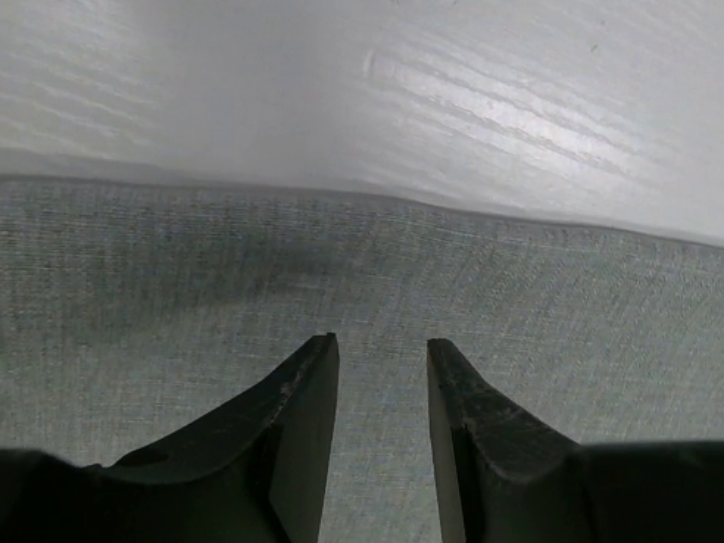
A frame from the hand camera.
Q: If I'm looking through this camera, how far away is the spot at pixel (219, 286)?
A: About 161 mm
Q: If you stretched a string from the spot at pixel (255, 373) straight to the spot at pixel (121, 134), how long would it be?
A: About 75 mm
Q: Determine whether the spot at pixel (255, 373) is located at a distance greater than 100 mm from the camera. Return a boolean.
A: True
Q: From the camera, how far is the spot at pixel (595, 305)?
A: About 196 mm
Q: At what distance from the camera does the spot at pixel (121, 134) appear?
A: About 145 mm
Q: Please tell me the depth of the spot at pixel (403, 58) as seen from the camera.
A: About 152 mm
Q: Distance, the spot at pixel (403, 58) to the spot at pixel (595, 305)?
A: About 108 mm
